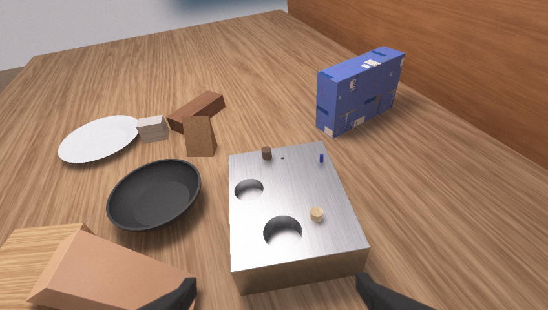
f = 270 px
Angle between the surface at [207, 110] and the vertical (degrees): 0 degrees
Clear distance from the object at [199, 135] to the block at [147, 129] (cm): 7.4 cm
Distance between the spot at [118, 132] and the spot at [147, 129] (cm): 11.9 cm
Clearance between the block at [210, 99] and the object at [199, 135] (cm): 4.6 cm
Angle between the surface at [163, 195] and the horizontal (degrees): 0 degrees
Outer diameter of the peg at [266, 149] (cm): 1.7 cm
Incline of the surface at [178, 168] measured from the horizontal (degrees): 55 degrees
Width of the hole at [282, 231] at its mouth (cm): 5.2 cm
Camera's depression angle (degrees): 42 degrees
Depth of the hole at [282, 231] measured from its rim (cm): 2.8 cm
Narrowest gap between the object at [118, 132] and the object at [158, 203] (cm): 12.0 cm
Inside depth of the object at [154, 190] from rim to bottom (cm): 3.4 cm
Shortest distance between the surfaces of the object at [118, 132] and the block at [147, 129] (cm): 0.8 cm
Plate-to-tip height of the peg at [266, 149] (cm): 1.8 cm
